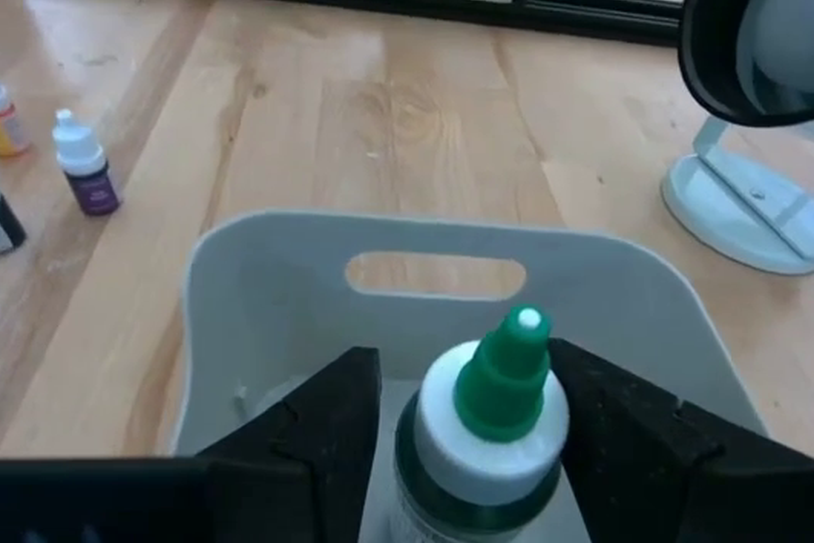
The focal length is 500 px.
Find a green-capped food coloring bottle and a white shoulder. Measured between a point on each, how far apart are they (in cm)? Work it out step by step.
Green-capped food coloring bottle: at (491, 408), depth ≈ 7.6 cm
White shoulder: at (434, 439), depth ≈ 7.9 cm
Difference across the image ≈ 1.0 cm
Depth difference = 7.9 − 7.6 = 0.3 cm
Distance = √(difference across the image² + depth difference²) = √(1.0² + 0.3²) = 1.0 cm
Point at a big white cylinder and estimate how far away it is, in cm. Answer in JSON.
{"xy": [796, 55], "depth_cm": 21.5}
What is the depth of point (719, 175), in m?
0.314
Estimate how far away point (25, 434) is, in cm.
16.6
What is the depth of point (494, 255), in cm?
15.4
